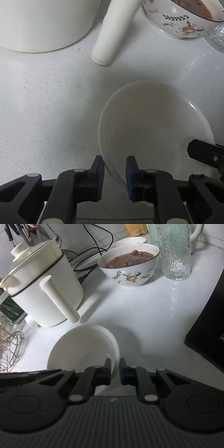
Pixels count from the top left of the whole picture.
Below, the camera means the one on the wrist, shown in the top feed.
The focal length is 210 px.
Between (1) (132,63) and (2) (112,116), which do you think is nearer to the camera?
(2) (112,116)

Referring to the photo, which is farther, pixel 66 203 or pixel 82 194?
pixel 82 194

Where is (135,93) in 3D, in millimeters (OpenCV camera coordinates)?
(22, -17, 198)

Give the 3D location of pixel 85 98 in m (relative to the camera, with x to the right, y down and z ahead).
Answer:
(-0.029, -0.015, 0.230)

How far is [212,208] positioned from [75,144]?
157 mm

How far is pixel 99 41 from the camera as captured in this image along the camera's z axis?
0.208 m

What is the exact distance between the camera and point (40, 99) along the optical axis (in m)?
0.214

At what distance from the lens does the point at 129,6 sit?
0.162m

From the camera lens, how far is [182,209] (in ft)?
0.223

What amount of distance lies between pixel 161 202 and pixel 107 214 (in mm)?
126

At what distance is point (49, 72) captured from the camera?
231 millimetres

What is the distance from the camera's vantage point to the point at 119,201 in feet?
0.625

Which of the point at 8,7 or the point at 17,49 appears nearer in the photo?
the point at 8,7

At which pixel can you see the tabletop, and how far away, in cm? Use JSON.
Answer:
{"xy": [16, 103], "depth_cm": 20.4}

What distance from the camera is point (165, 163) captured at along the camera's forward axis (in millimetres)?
209

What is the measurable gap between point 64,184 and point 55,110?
13.4cm

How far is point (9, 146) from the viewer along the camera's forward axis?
183mm

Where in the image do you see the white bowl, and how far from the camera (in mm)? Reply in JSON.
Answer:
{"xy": [155, 126], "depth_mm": 220}

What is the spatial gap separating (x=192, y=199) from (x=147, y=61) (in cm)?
22.7
